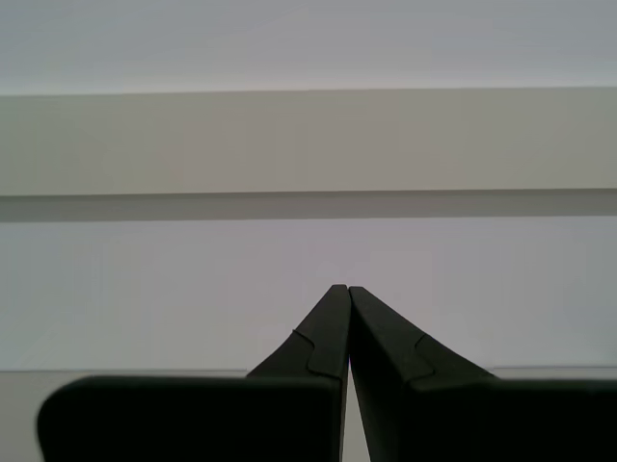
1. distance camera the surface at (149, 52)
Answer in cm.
About 41.6cm.
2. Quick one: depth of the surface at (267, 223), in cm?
It's about 52.1cm away.
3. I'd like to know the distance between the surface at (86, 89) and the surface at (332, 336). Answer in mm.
roughly 483mm
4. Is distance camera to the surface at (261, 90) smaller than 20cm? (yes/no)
No
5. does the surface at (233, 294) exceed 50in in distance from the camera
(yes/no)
No
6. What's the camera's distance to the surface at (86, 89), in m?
The depth is 0.427m.
